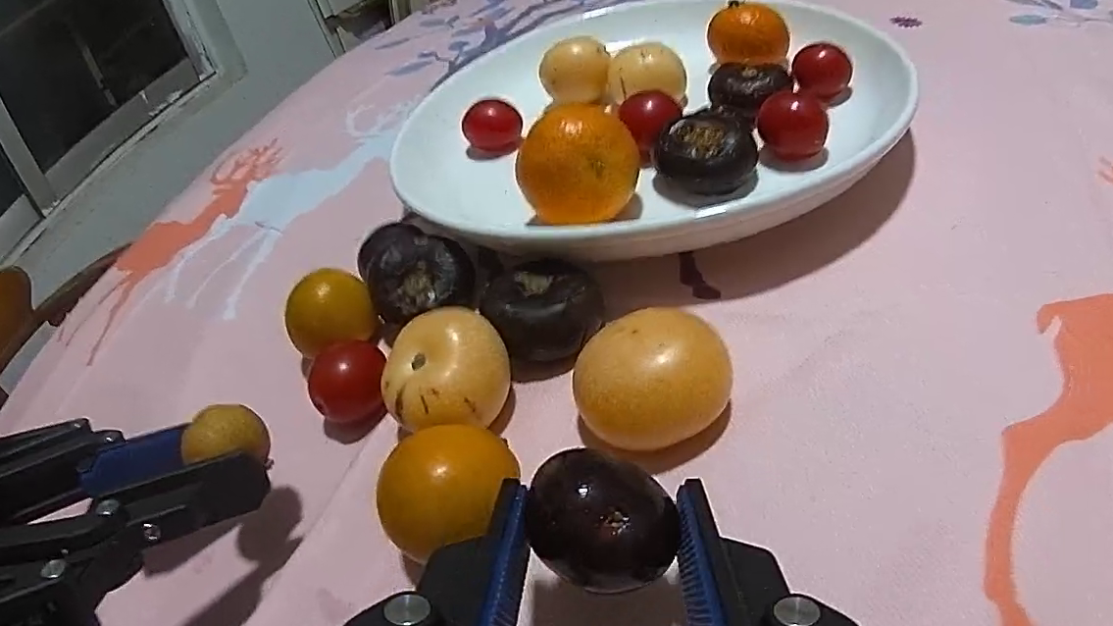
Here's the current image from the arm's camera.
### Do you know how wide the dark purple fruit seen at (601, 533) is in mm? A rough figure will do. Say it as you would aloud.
Thirty-one millimetres

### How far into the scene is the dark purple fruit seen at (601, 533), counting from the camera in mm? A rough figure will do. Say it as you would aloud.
One hundred five millimetres

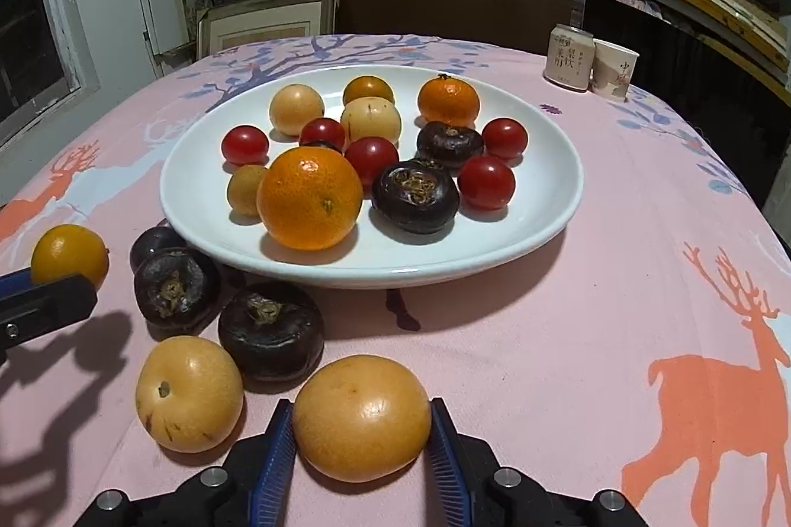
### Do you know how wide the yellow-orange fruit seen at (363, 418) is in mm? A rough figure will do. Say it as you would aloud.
Forty-three millimetres

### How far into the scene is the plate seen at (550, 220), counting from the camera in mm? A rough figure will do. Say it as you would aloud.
One hundred forty-four millimetres

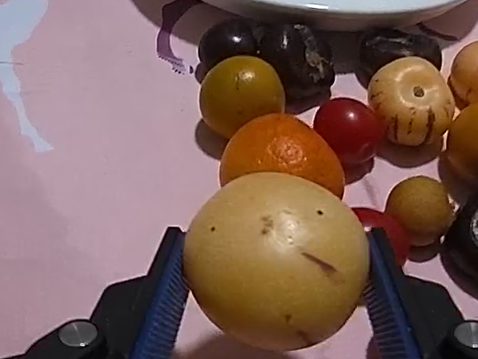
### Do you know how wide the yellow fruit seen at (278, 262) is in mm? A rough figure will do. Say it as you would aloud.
Forty-one millimetres

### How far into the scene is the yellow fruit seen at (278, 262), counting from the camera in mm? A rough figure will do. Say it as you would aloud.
Ninety-seven millimetres

